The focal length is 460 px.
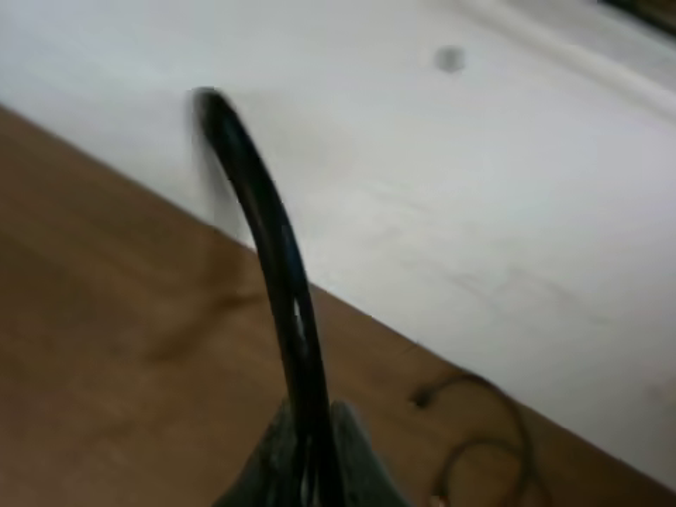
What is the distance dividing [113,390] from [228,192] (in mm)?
252

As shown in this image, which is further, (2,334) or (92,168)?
(92,168)

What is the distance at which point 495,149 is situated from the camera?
37.8 centimetres

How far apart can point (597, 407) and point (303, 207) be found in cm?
41.0

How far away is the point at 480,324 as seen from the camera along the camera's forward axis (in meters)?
0.523

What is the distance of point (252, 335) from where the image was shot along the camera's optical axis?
530 mm

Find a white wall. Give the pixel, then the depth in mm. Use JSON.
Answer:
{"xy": [468, 183], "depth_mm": 408}

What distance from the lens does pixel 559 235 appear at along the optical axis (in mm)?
406

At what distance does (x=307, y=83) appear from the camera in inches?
16.00

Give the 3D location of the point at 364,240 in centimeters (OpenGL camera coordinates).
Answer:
(2.9, 1.5, -50.8)

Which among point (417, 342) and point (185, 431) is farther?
point (417, 342)

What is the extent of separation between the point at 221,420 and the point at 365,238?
243 mm

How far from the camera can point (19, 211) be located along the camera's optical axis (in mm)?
530

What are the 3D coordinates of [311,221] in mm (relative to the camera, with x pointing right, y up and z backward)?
(-30, 36, -523)

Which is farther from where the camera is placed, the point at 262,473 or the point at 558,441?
the point at 558,441

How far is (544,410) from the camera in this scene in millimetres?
579

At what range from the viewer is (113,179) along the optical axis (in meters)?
0.598

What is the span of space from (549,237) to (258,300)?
1.080 ft
